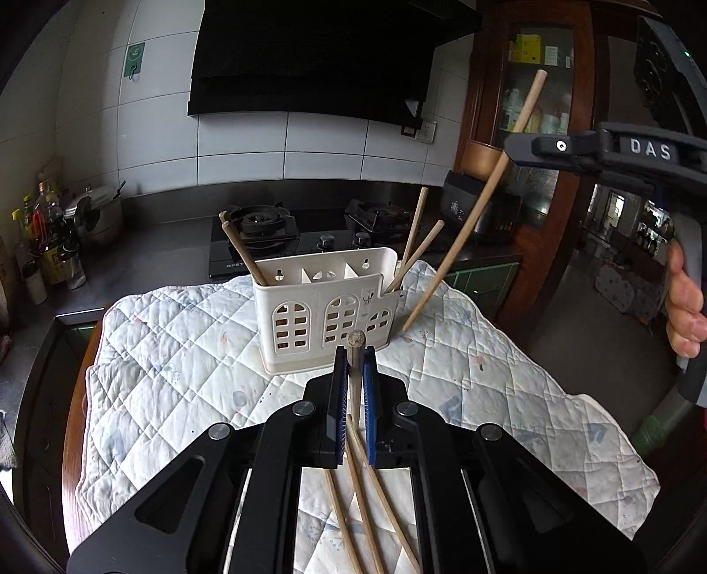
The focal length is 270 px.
**Give the depth of the spot at pixel (286,401) relative to the camera. Roughly is fine. Write numbers in words.**
twelve inches

**Give the depth of the spot at pixel (562,169) relative to the camera. Roughly is fine. Write numbers in words.**
five inches

**Give the depth of the spot at pixel (271,159) relative to the camera. Roughly is fine. Write numbers in words.**
thirty-six inches

**Give the depth of the spot at pixel (417,242) relative to the camera. Roughly is fine. Write numbers in words.**
thirty-four inches

**Give the depth of the spot at pixel (297,440) relative to the camera. Roughly is fine. Write numbers in words.**
three inches

